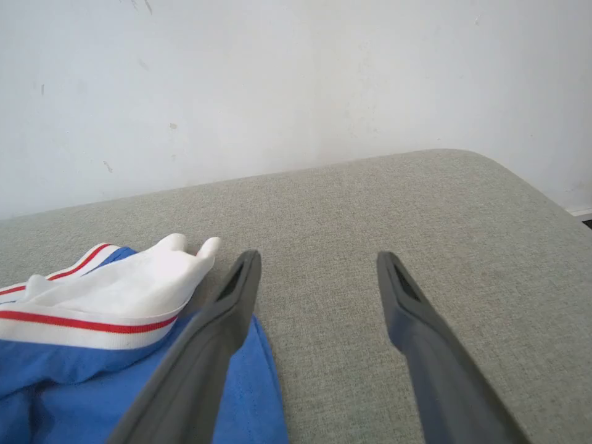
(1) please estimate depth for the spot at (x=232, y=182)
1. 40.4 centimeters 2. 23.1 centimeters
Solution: 1
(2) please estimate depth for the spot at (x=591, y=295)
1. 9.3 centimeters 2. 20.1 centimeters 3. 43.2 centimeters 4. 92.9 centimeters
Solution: 2
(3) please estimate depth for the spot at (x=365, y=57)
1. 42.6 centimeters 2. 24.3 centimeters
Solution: 1
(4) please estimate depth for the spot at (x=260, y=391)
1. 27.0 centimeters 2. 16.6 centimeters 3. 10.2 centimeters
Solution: 2
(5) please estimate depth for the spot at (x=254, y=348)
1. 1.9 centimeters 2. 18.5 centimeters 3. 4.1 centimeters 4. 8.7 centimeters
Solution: 2
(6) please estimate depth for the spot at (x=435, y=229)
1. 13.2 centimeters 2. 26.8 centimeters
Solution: 2
